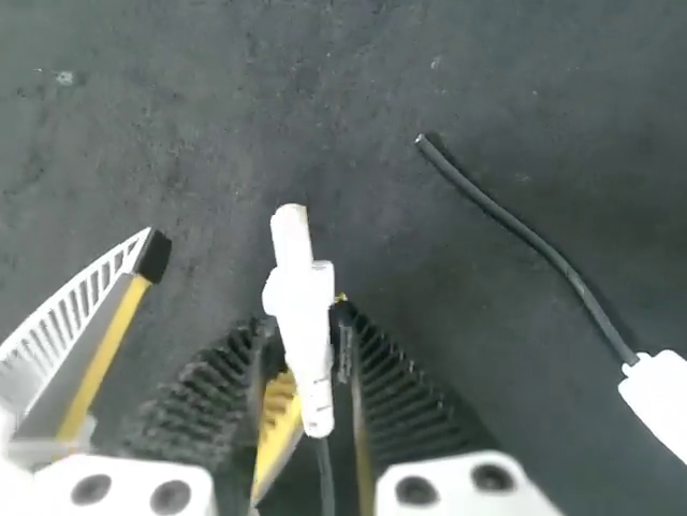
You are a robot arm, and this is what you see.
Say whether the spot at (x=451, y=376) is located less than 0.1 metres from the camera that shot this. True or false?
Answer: False
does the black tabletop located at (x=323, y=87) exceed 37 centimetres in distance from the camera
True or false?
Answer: False
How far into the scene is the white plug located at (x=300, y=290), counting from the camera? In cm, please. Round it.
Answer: 11 centimetres.
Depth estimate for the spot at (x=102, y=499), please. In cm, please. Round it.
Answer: It's about 7 centimetres away.
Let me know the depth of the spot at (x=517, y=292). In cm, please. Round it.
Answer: About 21 centimetres from the camera.
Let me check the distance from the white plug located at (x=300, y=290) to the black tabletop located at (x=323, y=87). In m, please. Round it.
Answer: Around 0.12 metres, point to point.
